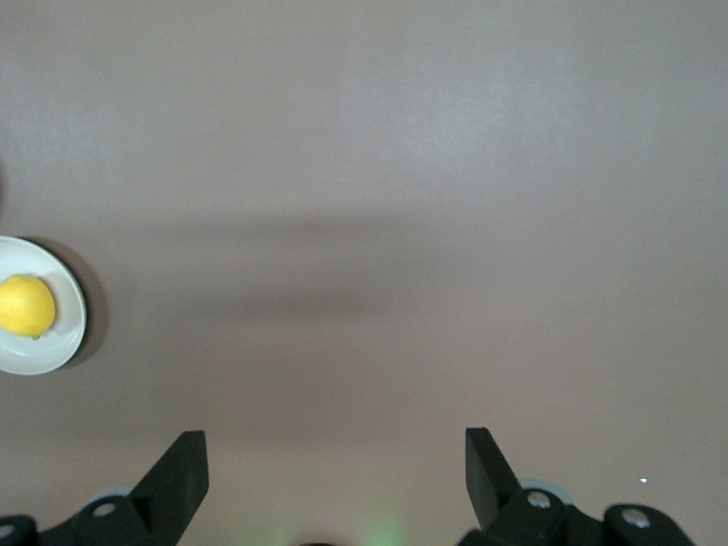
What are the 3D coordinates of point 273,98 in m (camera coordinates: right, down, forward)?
(-0.115, -0.217, 0.540)

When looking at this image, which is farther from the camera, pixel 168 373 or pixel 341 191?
pixel 168 373

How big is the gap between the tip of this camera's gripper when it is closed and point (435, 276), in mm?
434

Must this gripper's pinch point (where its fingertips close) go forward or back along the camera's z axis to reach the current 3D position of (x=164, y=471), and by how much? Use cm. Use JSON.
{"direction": "back", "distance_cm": 4.4}

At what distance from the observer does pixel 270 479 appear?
26.65 inches

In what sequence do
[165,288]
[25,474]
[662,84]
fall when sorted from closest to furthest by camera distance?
[662,84]
[165,288]
[25,474]

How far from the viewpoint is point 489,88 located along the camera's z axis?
1.711ft

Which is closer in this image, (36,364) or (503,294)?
(503,294)

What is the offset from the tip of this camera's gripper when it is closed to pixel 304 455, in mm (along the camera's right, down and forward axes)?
(-83, 213, 499)

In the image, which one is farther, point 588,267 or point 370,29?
point 588,267

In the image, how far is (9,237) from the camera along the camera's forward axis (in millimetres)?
600

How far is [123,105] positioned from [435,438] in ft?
2.03

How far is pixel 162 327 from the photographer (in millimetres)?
625

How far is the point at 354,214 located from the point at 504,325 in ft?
0.82

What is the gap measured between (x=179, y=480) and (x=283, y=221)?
47.3 centimetres

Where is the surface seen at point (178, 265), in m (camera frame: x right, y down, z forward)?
(-0.259, -0.013, 0.602)

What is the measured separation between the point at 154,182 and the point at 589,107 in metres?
0.55

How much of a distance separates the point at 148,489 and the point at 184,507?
22 mm

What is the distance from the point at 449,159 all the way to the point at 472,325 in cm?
22.1

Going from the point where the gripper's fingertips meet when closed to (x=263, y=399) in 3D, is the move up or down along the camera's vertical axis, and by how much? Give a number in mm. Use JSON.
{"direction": "down", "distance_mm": 123}

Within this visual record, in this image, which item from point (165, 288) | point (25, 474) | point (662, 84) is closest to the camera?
point (662, 84)

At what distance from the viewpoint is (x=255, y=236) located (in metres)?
0.58

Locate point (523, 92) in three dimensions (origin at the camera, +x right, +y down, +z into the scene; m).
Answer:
(0.187, -0.217, 0.521)

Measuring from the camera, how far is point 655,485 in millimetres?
638

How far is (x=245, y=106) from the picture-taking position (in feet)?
1.79

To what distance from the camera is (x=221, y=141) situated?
55.7 centimetres

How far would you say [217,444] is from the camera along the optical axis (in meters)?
0.67
